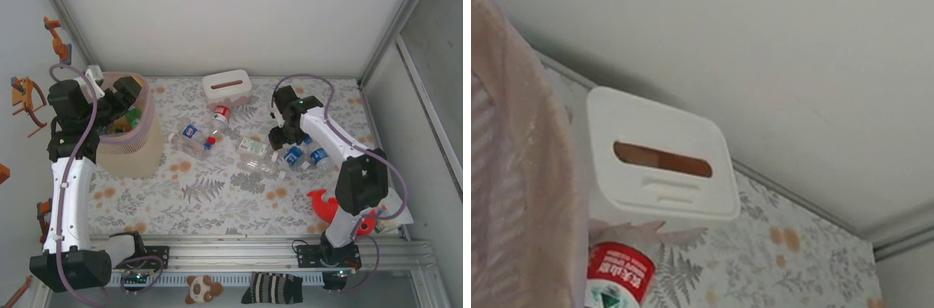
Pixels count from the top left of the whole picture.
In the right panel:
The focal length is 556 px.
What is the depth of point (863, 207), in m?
1.043
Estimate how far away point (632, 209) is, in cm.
48.7
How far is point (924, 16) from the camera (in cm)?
66.7
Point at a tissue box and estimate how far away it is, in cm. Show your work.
Pixel: (655, 162)
Endpoints: (648, 100), (665, 231)
Apparent span = √((665 − 648)² + (231 − 100)²) = 132 px
Actual span ≈ 13.3 cm
Depth = focal length × actual span ÷ apparent span = 556 × 13.3 ÷ 132 = 56.0 cm
